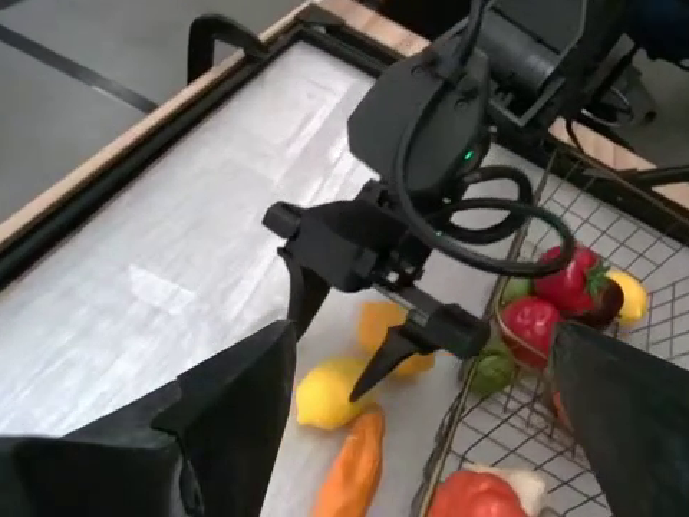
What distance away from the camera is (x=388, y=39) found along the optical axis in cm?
77.7

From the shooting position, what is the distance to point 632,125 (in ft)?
9.693

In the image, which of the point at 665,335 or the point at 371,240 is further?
the point at 665,335

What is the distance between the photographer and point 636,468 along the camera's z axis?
72mm

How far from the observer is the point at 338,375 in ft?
1.208

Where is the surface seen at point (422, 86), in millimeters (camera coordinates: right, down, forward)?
(40, -88, 236)

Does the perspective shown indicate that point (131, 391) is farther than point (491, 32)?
Yes

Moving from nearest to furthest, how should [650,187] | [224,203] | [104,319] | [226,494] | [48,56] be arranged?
[226,494] < [104,319] < [224,203] < [650,187] < [48,56]

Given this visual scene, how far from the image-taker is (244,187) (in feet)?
1.681

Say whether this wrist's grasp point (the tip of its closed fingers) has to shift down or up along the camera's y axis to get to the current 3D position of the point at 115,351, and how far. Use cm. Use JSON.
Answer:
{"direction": "down", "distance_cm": 5.3}

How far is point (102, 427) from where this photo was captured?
0.063 meters

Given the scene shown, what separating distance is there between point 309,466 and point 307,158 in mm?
347

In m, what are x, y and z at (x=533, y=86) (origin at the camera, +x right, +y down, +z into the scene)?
(0.116, -0.105, 0.276)

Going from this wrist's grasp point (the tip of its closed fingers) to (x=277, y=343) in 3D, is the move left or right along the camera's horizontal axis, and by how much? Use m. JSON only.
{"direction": "left", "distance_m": 0.032}

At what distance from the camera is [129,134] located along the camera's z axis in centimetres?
50.1

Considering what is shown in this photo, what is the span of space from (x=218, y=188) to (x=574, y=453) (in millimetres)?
444

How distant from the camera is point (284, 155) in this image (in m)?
0.557

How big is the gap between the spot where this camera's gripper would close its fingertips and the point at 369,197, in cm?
21.8

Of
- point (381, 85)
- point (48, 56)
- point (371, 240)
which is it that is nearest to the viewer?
point (381, 85)

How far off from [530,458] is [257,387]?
1.351ft

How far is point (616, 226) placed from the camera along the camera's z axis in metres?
0.657

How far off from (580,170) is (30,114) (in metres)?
1.743

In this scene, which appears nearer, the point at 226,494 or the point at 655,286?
the point at 226,494

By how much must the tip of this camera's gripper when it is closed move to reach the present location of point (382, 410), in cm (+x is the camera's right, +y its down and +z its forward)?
(1.5, 11.3, 29.7)

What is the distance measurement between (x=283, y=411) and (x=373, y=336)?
1.021 ft

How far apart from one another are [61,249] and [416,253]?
31.0 centimetres

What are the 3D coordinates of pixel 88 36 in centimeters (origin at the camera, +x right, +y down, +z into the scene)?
(-103.0, -89.6, 195.7)
